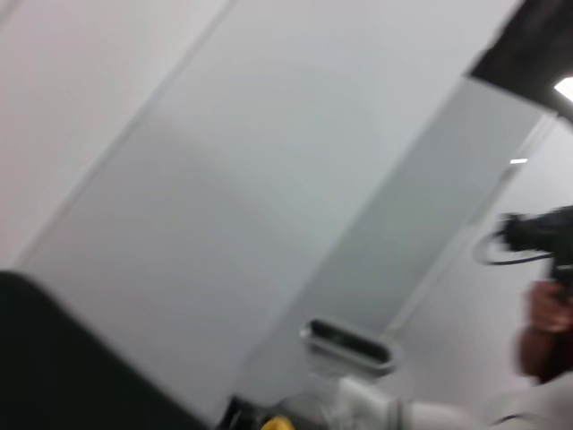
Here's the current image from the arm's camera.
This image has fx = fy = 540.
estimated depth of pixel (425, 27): 0.916 meters
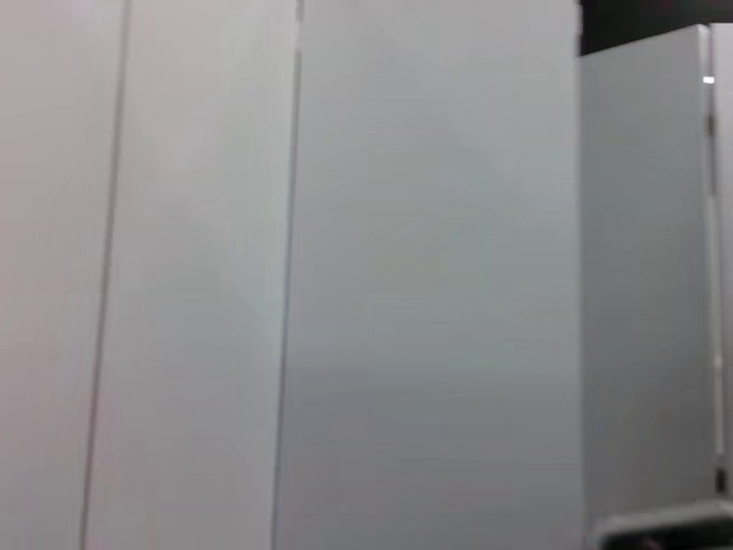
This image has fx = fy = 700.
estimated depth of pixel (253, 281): 0.836 meters
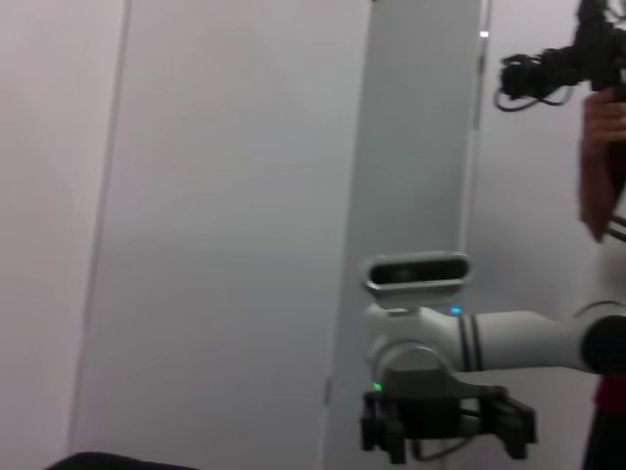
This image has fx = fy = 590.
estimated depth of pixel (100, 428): 0.884 meters
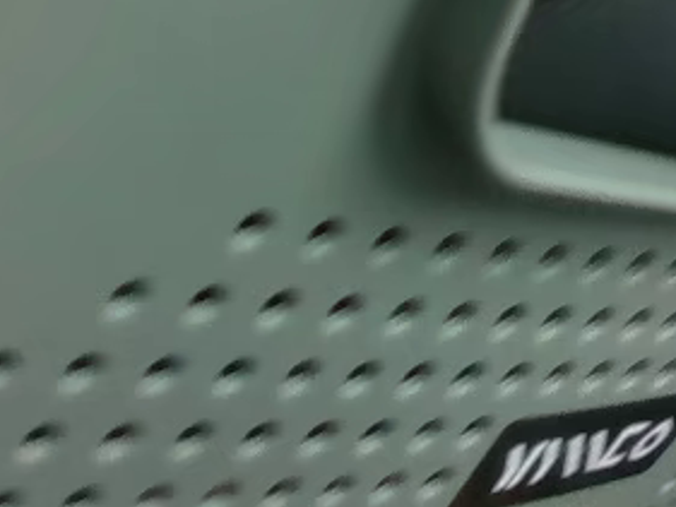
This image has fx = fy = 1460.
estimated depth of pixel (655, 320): 0.210 meters
